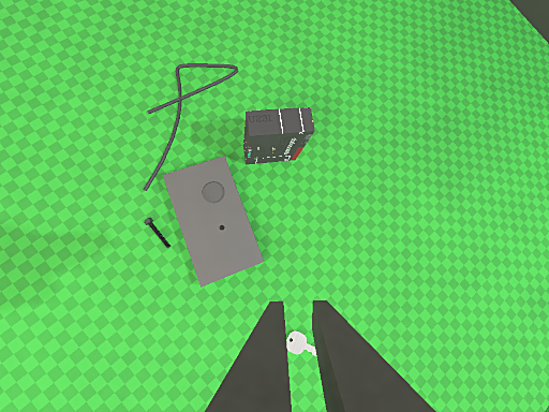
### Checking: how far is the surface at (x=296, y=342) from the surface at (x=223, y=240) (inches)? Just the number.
5.4

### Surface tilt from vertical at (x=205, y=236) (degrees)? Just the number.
90

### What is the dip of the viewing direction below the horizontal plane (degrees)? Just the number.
77

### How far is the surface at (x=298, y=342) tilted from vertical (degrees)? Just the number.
90

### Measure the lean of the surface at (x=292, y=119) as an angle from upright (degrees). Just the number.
90

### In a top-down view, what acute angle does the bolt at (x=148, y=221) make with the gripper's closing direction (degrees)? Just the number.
51

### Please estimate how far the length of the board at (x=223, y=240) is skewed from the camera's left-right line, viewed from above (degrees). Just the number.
69

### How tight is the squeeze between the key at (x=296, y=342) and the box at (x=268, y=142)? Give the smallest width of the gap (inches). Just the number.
7.7

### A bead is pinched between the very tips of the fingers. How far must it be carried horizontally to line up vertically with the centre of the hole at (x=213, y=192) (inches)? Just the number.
4.1

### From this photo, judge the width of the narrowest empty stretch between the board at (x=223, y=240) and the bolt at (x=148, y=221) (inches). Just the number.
0.7

